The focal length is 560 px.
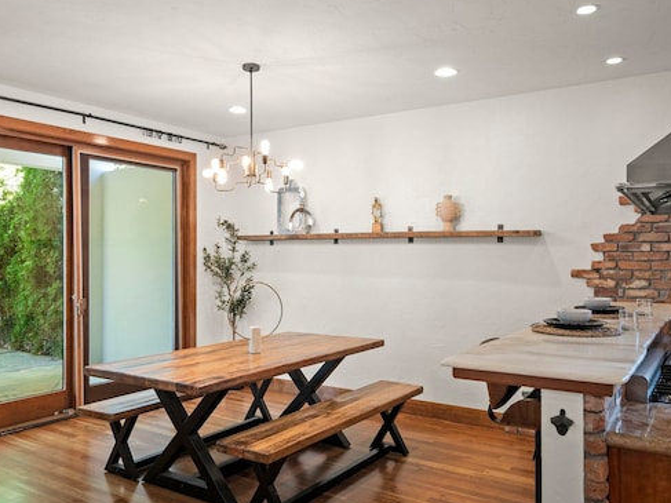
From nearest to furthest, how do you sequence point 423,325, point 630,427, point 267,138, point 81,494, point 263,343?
point 630,427, point 81,494, point 263,343, point 423,325, point 267,138

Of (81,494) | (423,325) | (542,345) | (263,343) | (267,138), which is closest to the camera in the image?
(542,345)

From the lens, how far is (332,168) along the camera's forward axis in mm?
5158

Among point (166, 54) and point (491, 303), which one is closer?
point (166, 54)

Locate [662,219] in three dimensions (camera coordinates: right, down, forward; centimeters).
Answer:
(217, -21, 368)

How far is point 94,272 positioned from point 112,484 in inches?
82.1

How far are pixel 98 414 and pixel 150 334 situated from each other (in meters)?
2.15

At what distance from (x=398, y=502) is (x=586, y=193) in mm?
2471

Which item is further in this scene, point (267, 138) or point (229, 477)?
point (267, 138)

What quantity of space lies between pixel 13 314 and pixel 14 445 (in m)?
0.99

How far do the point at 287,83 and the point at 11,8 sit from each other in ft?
5.71

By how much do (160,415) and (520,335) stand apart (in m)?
3.38

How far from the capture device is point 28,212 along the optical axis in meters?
4.42

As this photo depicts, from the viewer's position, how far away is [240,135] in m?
5.74

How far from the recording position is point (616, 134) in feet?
12.6

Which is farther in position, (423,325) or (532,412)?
(423,325)

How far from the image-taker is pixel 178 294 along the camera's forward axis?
18.1ft

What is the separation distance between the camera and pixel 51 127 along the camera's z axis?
4368mm

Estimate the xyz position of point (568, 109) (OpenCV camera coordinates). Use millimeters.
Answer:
(1687, -1028, 4027)

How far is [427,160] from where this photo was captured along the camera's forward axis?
15.2 feet

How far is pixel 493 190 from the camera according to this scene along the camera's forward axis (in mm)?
4346

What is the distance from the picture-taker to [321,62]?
356 cm

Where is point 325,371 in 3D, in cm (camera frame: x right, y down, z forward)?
(-7, 83, 389)
